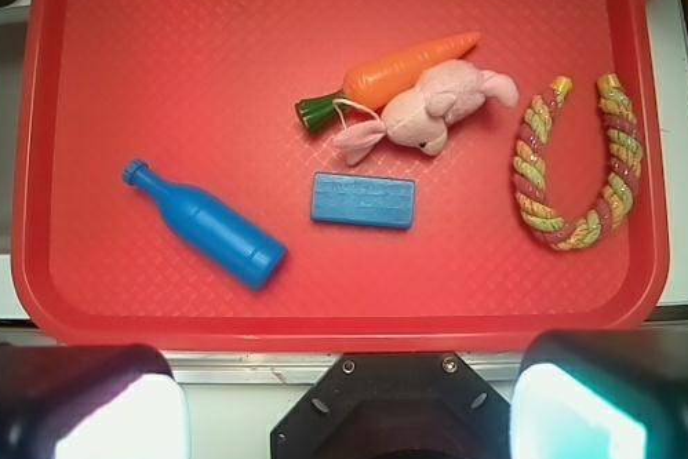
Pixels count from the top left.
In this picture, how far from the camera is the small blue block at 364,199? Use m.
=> ~0.308 m
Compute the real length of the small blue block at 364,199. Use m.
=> ~0.070 m
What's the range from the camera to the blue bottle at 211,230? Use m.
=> ~0.297 m
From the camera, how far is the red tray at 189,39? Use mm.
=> ~332 mm
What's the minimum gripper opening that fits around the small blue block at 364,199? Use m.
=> ~0.033 m
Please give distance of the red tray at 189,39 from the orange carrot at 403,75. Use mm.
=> ~160 mm
